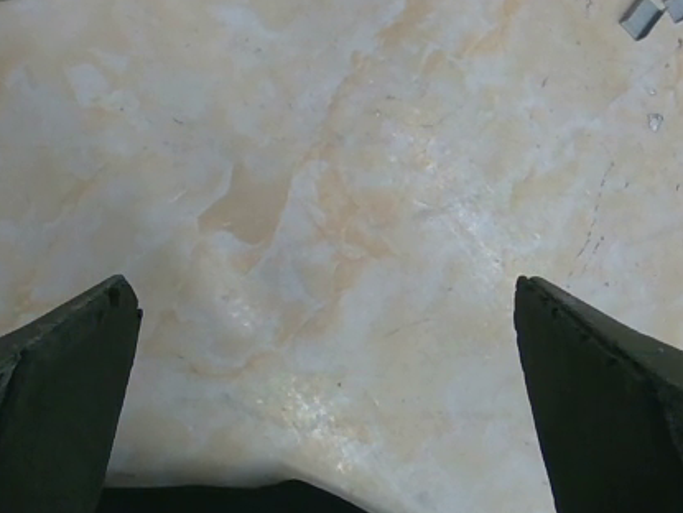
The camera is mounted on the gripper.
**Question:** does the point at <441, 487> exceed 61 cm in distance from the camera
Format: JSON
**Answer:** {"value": false}

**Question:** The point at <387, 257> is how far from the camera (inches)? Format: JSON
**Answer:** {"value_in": 10.8}

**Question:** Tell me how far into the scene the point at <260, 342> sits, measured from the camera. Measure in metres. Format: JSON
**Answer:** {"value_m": 0.261}

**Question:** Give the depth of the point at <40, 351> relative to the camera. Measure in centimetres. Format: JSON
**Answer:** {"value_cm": 10.1}

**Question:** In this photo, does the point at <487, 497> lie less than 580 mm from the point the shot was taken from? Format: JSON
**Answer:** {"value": true}

